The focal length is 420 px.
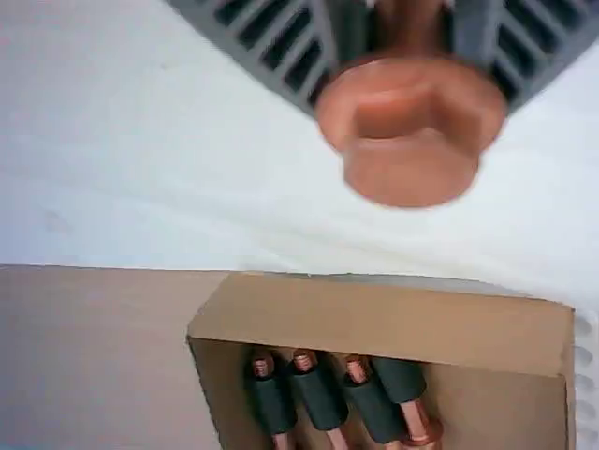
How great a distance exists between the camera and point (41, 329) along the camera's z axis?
0.782ft

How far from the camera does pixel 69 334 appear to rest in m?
0.241

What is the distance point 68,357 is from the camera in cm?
23.9

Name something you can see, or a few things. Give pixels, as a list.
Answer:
- box [384, 323]

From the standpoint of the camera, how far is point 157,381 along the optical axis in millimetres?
245

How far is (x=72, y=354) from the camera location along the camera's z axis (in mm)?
240

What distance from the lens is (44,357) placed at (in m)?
0.237

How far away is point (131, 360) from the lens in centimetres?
24.4

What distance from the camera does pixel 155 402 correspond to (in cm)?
24.4
